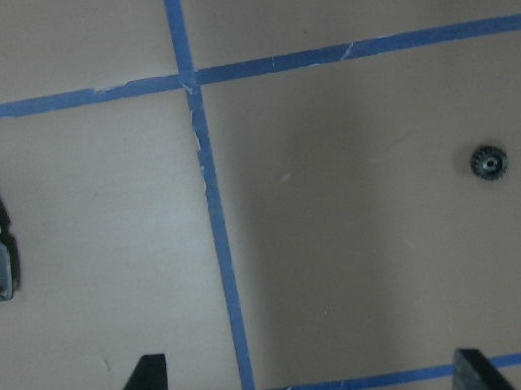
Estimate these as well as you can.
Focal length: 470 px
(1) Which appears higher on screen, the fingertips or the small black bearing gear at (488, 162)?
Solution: the small black bearing gear at (488, 162)
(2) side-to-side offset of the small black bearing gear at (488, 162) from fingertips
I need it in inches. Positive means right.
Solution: 5.2
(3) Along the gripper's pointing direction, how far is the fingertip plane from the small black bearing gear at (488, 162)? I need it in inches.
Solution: 6.3
